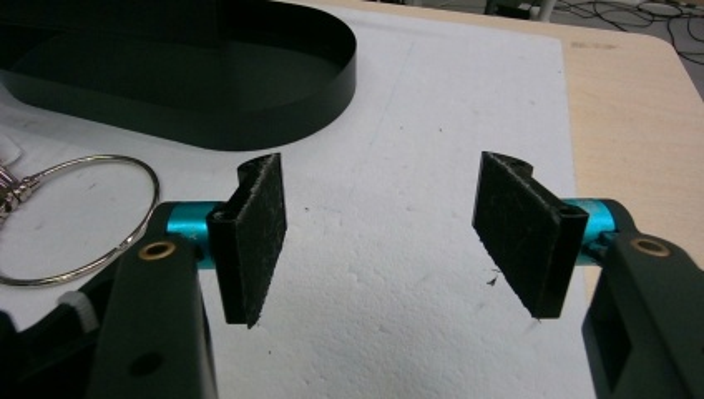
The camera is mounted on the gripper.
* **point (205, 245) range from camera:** 3 in
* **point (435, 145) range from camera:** 9 in
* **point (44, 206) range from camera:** 8 in
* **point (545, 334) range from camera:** 6 in
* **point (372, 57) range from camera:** 12 in
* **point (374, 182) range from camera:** 8 in
